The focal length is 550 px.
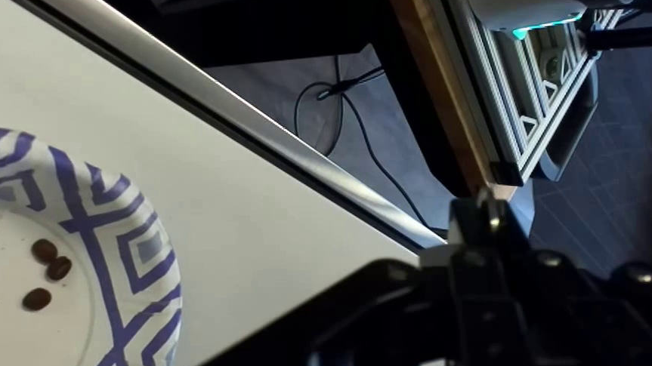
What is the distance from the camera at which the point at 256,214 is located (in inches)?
12.47

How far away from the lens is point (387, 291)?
0.113 m

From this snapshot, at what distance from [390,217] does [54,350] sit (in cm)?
27.7

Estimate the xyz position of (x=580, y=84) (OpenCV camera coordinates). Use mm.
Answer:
(371, -144, 778)

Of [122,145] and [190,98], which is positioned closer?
[122,145]

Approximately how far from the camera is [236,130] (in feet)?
1.189

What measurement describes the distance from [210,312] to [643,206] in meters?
4.068

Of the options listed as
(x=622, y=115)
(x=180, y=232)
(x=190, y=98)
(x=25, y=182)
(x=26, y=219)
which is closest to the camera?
(x=25, y=182)

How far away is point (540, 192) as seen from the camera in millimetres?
2556

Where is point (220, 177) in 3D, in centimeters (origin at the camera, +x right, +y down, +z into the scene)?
(-5.5, -0.3, 29.8)

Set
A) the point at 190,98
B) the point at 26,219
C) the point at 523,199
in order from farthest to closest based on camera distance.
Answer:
the point at 523,199 → the point at 190,98 → the point at 26,219

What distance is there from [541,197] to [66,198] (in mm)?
2607

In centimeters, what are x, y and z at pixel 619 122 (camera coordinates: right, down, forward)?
(179.4, -37.0, 324.0)

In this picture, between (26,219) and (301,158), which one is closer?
(26,219)

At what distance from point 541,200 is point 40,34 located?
8.564ft

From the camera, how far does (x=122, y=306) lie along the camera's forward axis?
0.821ft

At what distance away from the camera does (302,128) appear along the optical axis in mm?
1397

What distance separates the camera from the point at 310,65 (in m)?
1.388

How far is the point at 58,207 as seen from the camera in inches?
8.94

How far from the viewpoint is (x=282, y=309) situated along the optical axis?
0.336 metres

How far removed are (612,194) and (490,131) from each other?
302.0 cm

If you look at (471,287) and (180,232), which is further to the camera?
(180,232)

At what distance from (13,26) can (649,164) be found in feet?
13.812
